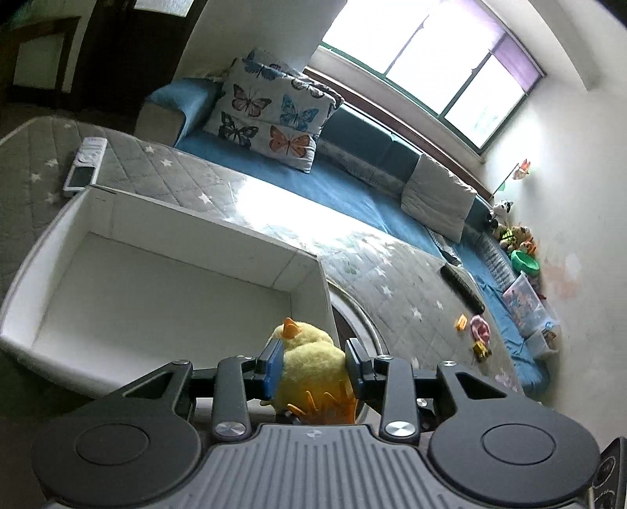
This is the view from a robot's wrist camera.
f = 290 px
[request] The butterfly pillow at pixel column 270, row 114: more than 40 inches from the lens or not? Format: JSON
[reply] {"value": true}
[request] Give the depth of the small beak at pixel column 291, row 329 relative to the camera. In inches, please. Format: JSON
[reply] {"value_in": 6.7}
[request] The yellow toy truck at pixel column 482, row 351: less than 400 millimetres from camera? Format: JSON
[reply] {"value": false}
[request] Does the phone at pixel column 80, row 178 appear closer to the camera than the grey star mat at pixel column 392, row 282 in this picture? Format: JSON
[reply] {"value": true}
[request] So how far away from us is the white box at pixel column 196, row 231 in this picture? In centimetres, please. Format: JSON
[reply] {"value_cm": 28.6}
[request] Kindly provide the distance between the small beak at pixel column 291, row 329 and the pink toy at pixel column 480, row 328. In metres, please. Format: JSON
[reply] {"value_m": 0.564}
